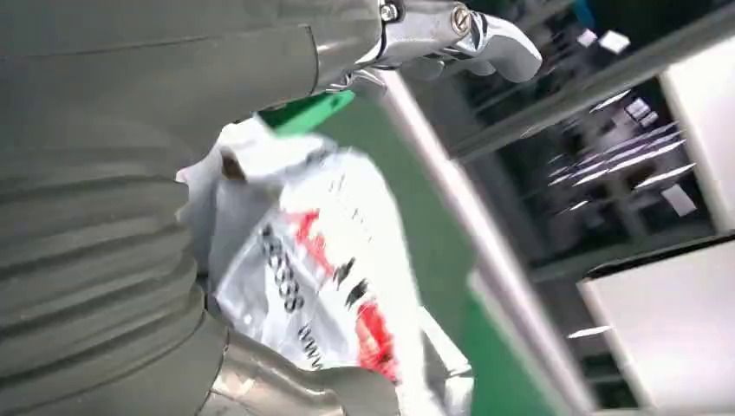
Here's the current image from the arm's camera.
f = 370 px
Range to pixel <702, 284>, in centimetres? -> About 204 cm.
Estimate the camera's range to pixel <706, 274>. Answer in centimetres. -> About 202 cm from the camera.
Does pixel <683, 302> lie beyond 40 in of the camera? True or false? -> true
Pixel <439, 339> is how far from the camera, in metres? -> Approximately 0.42 m.
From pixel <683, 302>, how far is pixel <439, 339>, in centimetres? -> roughly 243 cm
